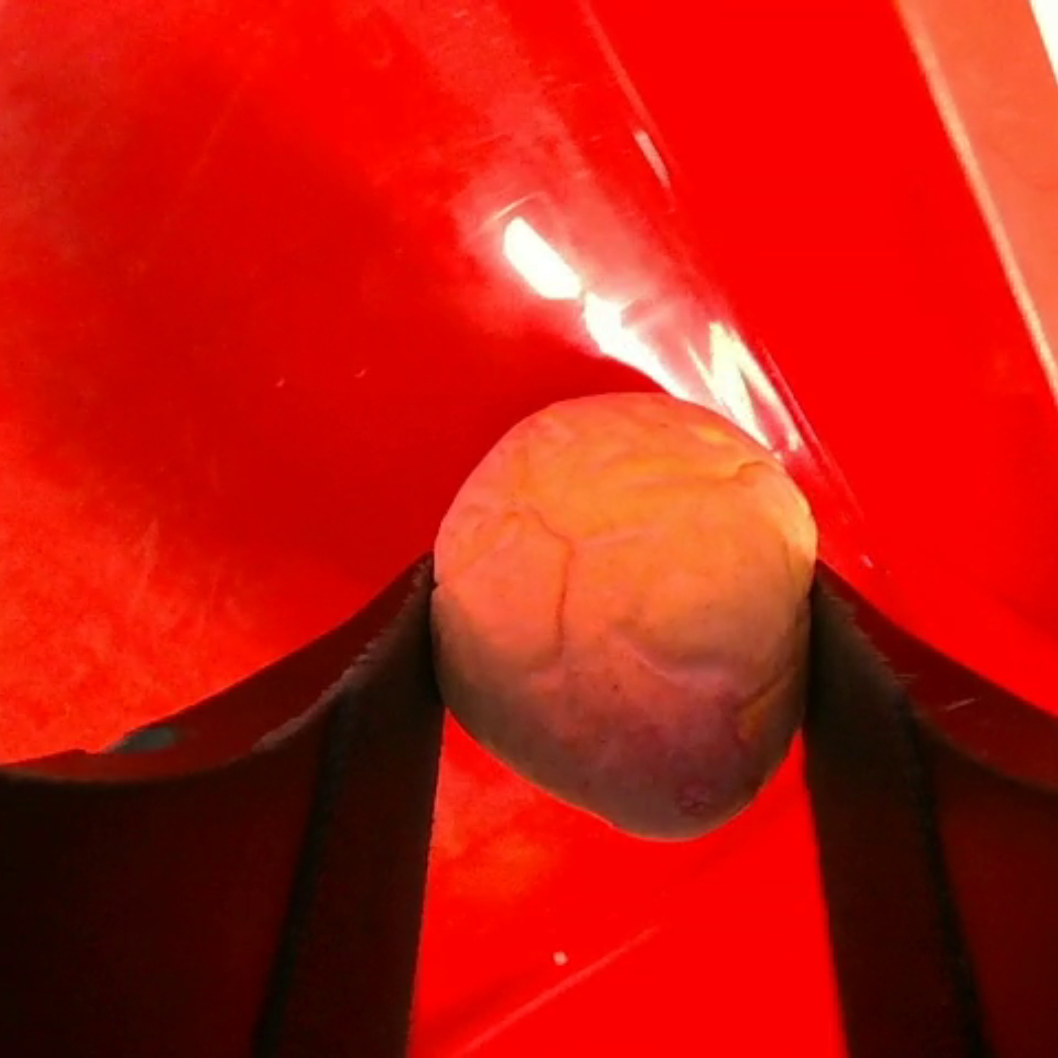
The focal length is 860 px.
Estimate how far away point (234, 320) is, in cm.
15.0
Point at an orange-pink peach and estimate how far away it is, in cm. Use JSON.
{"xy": [622, 605], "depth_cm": 11.3}
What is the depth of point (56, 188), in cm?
14.1
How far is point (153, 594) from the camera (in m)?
0.158
